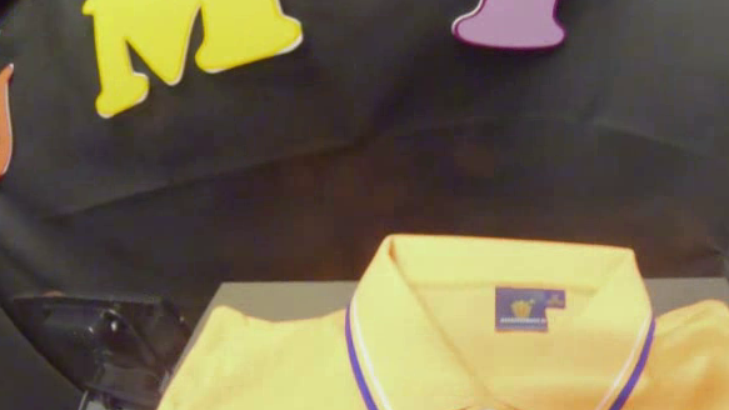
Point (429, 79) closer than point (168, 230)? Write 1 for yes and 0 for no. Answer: 1
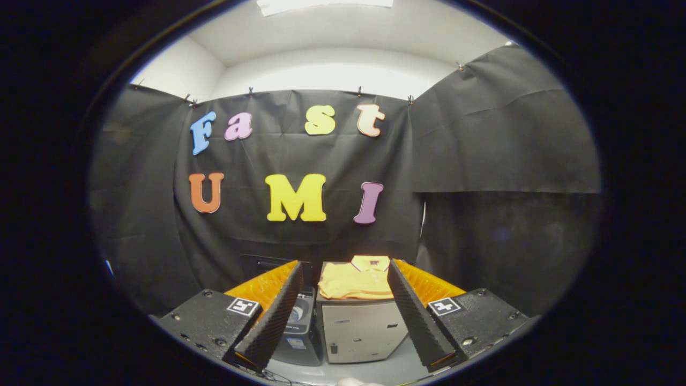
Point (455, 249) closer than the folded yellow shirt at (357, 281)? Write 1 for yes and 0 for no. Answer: 0
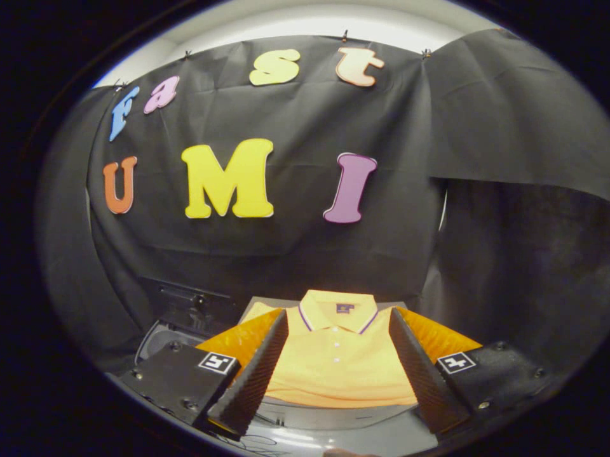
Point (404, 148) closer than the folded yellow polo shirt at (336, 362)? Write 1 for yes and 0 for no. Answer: 0
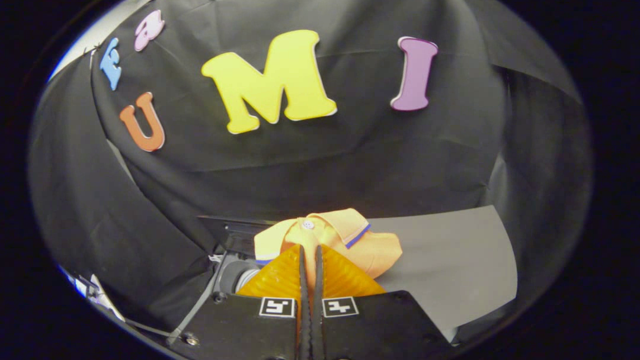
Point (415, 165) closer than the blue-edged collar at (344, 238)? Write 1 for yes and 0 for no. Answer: 0
